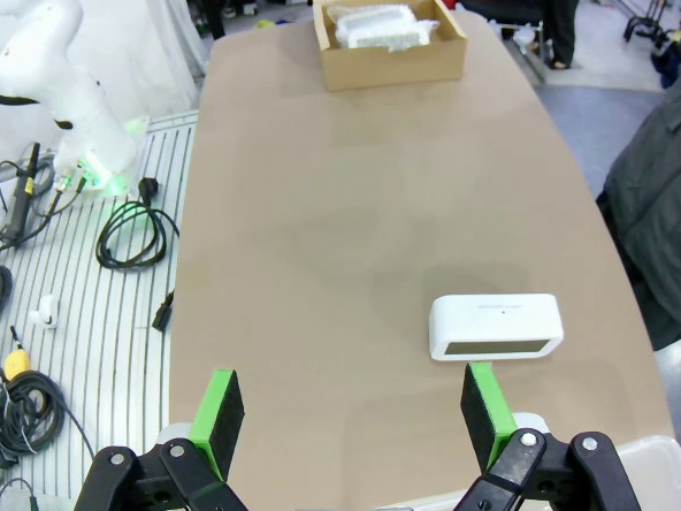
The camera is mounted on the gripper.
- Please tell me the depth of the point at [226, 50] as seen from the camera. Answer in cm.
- About 79 cm.
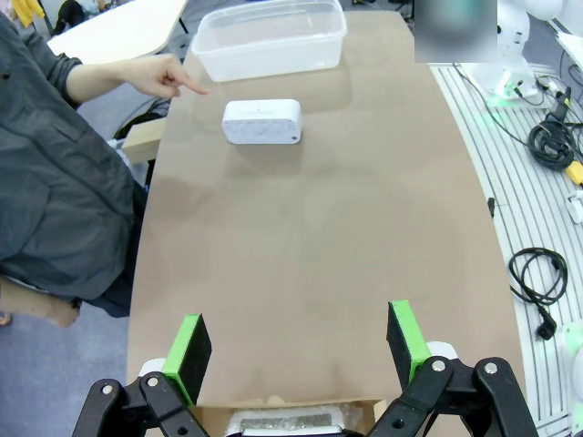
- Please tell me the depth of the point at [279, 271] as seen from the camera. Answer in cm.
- About 48 cm.
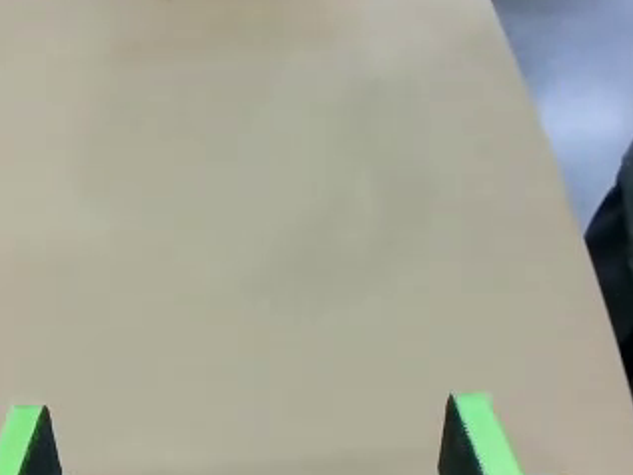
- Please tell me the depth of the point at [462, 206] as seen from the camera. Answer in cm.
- About 56 cm.
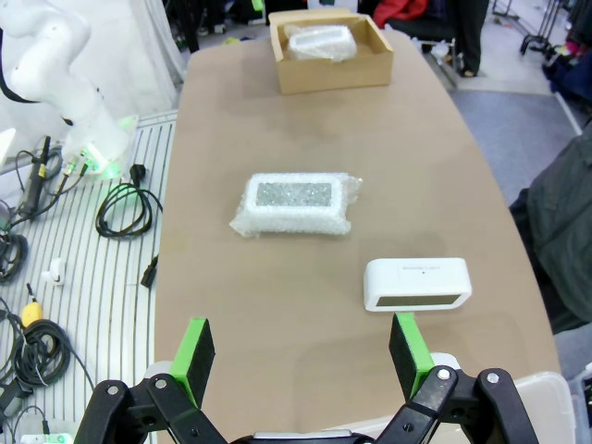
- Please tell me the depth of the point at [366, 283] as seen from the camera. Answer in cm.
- About 42 cm.
